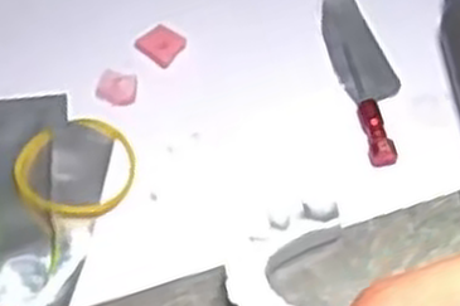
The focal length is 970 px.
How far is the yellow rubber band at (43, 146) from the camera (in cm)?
33.6
